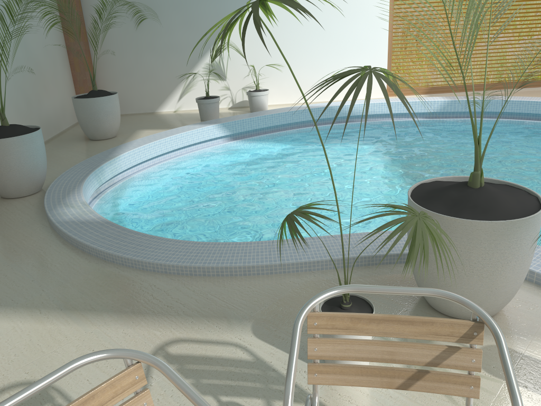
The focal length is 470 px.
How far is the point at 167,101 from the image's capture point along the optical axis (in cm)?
882

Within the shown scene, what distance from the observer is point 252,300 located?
9.25 ft

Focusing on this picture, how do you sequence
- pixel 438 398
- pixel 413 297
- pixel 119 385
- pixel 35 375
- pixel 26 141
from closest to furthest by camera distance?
1. pixel 119 385
2. pixel 438 398
3. pixel 35 375
4. pixel 413 297
5. pixel 26 141

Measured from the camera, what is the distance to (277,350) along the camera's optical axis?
239 centimetres

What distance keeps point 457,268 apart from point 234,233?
2376 millimetres

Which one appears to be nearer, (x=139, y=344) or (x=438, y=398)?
(x=438, y=398)

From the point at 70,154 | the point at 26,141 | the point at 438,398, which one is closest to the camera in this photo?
the point at 438,398

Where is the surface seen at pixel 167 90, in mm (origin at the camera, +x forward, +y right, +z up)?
(8741, -1927, 2104)

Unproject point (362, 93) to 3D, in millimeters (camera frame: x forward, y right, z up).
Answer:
(8907, 1753, 2074)

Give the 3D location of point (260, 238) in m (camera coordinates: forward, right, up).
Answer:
(4.19, -0.09, -0.32)

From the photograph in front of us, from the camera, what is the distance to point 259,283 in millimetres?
2999

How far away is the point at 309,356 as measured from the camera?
1553 millimetres

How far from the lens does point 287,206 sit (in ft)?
15.9

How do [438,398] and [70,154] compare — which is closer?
[438,398]

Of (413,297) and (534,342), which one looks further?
(413,297)

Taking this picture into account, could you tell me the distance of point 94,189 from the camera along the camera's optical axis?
17.2ft

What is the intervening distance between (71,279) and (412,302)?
2.23 m

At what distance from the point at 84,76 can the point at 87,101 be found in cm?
191

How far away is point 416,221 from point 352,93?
748 centimetres

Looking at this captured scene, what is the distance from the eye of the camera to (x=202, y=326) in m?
2.60

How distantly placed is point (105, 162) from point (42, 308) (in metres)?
2.98

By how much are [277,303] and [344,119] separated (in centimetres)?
611

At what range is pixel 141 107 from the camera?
348 inches
